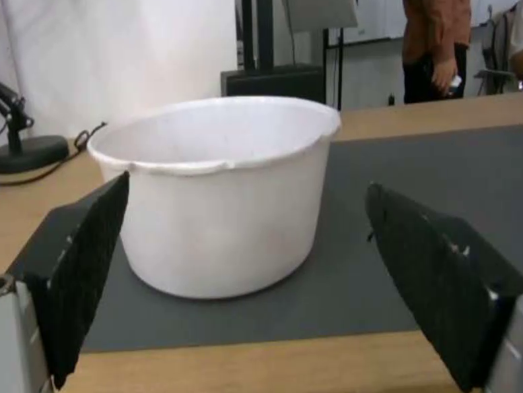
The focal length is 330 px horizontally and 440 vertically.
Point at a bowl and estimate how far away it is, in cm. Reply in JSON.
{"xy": [221, 188], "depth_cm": 21.8}
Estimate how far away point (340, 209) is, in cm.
37.4
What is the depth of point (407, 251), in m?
0.101
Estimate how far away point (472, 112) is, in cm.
67.4
